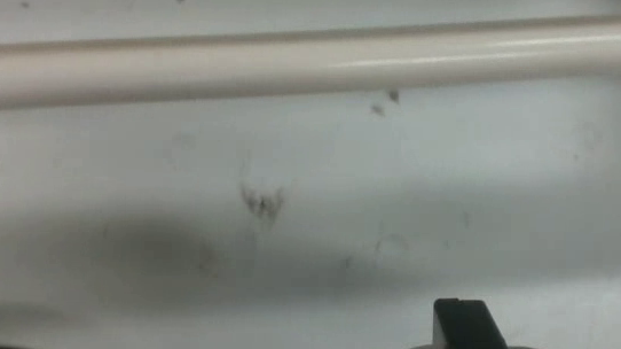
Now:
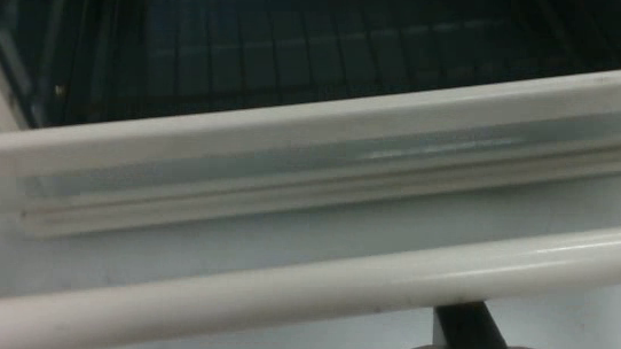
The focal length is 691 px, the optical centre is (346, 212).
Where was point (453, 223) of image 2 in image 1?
out of view
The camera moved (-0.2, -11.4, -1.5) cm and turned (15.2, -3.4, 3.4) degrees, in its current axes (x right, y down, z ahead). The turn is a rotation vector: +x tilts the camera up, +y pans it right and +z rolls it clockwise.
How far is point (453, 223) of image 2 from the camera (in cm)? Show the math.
In image 1: out of view, so can't triangulate
Estimated depth ≈ 45.5 cm
